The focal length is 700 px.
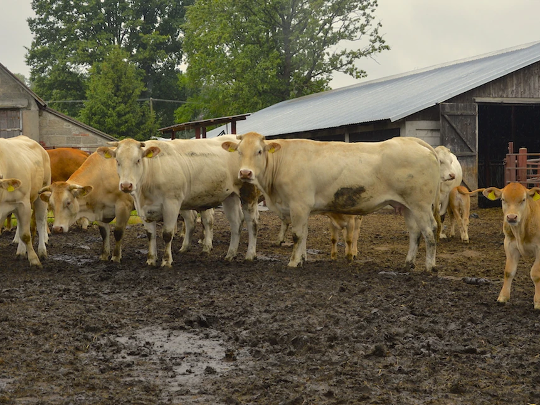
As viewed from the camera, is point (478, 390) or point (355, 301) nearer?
point (478, 390)

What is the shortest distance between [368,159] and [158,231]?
21.2ft

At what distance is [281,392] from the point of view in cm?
452

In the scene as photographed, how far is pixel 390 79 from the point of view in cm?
3007

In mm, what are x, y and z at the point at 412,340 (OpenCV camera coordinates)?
(1174, 1130, 5764)

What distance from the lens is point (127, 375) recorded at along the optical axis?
4.98m

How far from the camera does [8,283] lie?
8412 millimetres

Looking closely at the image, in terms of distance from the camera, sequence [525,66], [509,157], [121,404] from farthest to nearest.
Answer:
1. [525,66]
2. [509,157]
3. [121,404]

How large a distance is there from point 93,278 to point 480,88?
1369 cm

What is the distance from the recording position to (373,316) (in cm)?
649

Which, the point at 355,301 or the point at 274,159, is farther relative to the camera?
the point at 274,159

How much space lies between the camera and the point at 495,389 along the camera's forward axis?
4586 mm

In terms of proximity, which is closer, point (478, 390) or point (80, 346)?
point (478, 390)

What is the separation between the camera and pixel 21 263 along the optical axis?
984 cm

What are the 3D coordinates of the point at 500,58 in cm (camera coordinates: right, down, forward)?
(769, -480, 2342)

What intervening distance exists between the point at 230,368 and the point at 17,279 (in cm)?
454

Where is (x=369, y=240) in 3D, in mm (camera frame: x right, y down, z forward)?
(1791, 686, 12687)

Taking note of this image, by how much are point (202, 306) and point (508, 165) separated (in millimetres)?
10875

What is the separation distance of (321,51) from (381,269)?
32.6 meters

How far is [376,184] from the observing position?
9.17 metres

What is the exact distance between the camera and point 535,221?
6.75m

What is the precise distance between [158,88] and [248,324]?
49.6 m

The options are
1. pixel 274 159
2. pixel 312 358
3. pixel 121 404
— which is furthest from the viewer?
pixel 274 159
